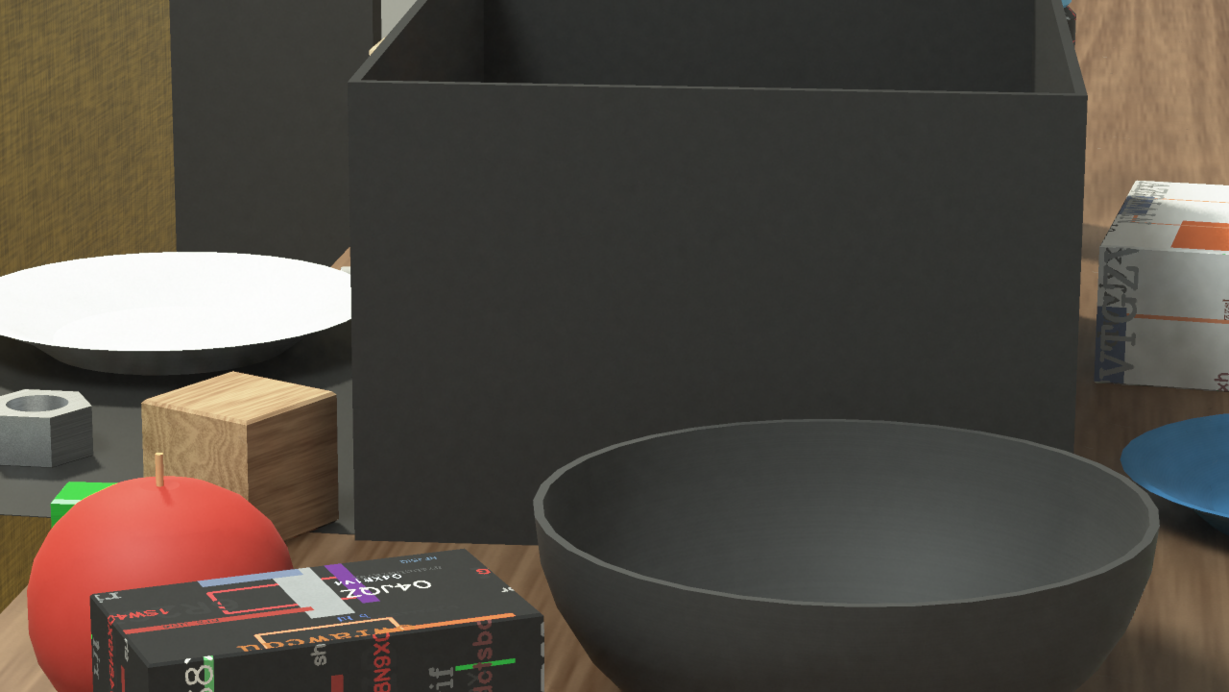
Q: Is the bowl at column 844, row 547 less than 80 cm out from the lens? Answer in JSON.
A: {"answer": false}
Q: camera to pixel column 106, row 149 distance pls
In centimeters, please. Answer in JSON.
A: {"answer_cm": 257}
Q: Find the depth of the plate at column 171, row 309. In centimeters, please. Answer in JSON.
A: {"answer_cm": 159}
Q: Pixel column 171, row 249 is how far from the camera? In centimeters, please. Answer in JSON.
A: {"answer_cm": 276}
